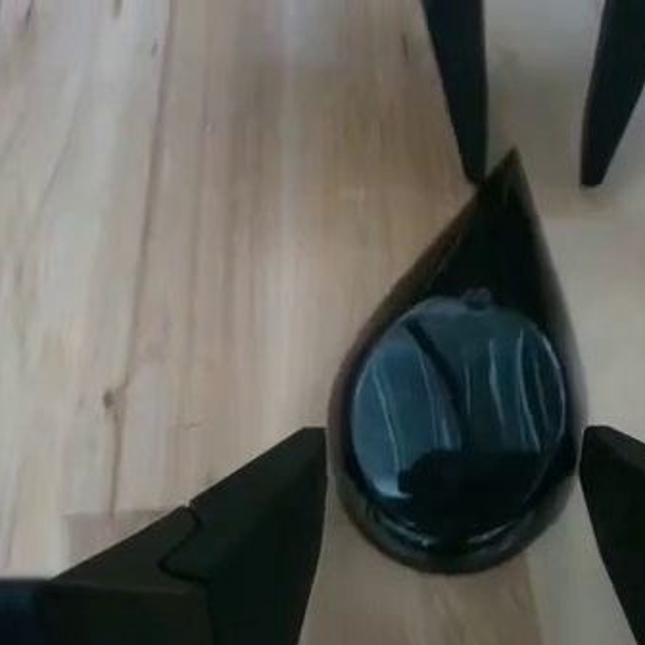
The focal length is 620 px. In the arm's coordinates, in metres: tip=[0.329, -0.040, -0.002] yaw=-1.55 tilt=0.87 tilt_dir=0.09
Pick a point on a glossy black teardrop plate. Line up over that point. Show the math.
Glossy black teardrop plate: at (463, 501)
Where the gripper would land: (458, 460)
Error right in the picture ≈ 0.001 m
Error up in the picture ≈ -0.008 m
Picture right, in the arm's axes = (cos(yaw), sin(yaw)) = (cos(-1.55), sin(-1.55)) = (0.021, -1.000)
Picture up, in the arm's axes = (-sin(yaw), cos(yaw)) = (1.000, 0.021)
Move = error right · picture right + error up · picture up = 0.001 · (0.021, -1.000) + (-0.008) · (1.000, 0.021) = (-0.008, -0.001) m
New position = tip + move = (0.329, -0.040) + (-0.008, -0.001) = (0.321, -0.041) m
Distance to move = √((-0.008)² + (-0.001)²) = 0.008 m
Lined up before the move (within 0.02 m)? 0.008 < 0.02, so yes
